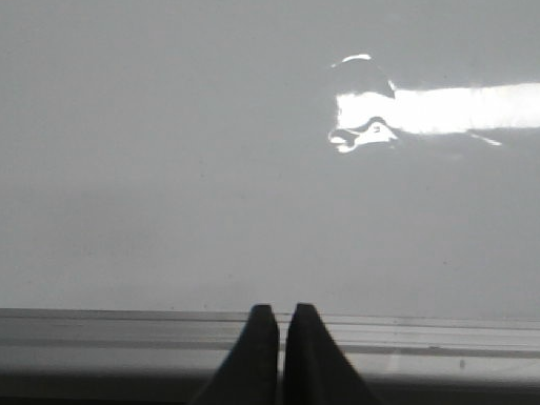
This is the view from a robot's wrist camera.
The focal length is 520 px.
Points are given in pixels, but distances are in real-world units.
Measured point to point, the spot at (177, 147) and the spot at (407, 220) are four inches apart.
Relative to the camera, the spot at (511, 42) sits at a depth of eight inches.
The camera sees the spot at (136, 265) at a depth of seven inches.
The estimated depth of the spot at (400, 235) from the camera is seven inches.
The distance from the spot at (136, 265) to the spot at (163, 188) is one inch.
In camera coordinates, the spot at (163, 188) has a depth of eight inches.
